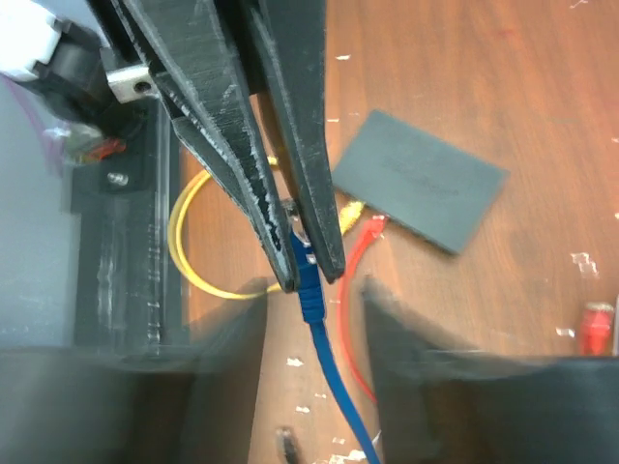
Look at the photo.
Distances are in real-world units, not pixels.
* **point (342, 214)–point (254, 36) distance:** 13.0 in.
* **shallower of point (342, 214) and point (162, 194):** Point (342, 214).
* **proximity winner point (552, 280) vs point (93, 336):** Point (552, 280).
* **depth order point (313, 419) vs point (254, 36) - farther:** Point (313, 419).
